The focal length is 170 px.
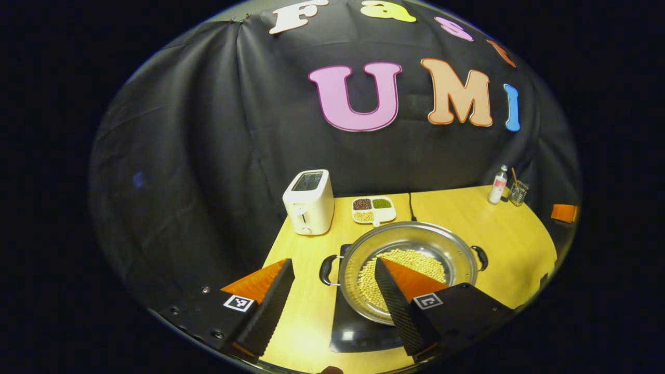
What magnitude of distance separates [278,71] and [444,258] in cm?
81.2

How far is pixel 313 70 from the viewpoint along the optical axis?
0.429 m

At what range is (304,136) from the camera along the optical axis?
571 mm

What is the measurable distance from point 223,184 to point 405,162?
27.15 inches

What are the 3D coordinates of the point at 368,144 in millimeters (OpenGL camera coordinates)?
(128, 189, -562)

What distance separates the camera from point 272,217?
727 millimetres

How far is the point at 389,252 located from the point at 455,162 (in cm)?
53.0

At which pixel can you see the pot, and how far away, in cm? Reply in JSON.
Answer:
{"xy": [410, 246], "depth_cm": 31.7}

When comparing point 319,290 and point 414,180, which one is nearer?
point 319,290

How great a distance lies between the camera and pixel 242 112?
509 millimetres

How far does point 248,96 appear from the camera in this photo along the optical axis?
0.484 m

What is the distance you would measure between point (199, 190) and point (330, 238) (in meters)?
0.472

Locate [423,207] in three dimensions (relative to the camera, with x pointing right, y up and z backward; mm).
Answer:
(343, -69, -558)

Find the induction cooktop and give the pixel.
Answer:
(358, 327)

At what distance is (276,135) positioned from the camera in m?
0.571

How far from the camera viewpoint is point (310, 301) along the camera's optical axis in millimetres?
294

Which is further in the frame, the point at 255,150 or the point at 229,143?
the point at 255,150

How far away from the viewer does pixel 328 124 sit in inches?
21.34
